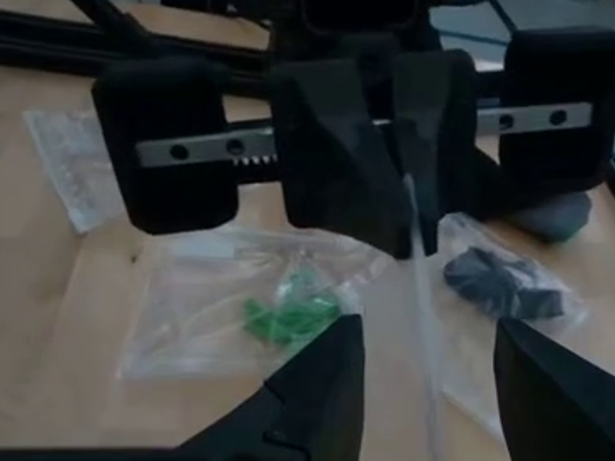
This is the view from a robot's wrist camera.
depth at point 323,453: 6.5 centimeters.
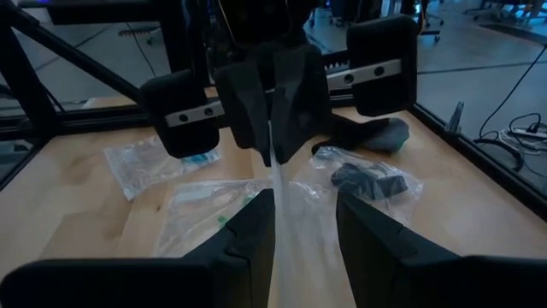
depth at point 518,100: 220.4 centimeters.
